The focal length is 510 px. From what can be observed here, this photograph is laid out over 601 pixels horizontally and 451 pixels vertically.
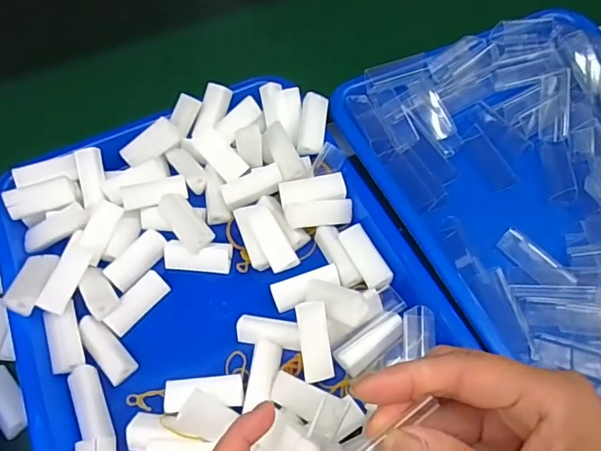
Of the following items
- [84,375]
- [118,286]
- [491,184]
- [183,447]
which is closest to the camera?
[183,447]

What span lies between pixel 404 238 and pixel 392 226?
1.2 centimetres

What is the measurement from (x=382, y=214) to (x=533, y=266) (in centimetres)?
10.9

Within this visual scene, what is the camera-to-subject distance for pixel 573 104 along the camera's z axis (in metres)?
0.407

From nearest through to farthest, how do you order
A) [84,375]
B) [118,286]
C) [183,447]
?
[183,447]
[84,375]
[118,286]

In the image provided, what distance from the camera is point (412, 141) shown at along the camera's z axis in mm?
393

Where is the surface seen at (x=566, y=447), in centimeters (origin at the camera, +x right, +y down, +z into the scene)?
(9.1, 7.6, 17.4)

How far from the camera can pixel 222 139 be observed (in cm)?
38.7

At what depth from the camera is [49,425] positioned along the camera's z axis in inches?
11.32

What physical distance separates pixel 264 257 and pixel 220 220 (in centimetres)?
5.0

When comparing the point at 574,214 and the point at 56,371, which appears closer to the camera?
the point at 56,371

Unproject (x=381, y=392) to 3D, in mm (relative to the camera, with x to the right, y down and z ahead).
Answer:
(31, 64, 195)

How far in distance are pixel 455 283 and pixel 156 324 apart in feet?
0.654

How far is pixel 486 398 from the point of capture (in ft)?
0.617

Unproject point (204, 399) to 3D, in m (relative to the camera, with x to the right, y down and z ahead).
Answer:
(-0.054, 0.098, 0.288)

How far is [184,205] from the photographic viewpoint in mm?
356

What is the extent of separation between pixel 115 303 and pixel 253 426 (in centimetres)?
14.4

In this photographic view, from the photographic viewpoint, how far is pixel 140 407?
0.310 meters

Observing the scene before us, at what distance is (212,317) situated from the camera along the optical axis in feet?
1.120

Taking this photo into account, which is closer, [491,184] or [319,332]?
[319,332]

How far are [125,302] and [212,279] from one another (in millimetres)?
59

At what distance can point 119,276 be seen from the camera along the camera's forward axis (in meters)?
0.349

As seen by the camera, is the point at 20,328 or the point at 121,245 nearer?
the point at 20,328
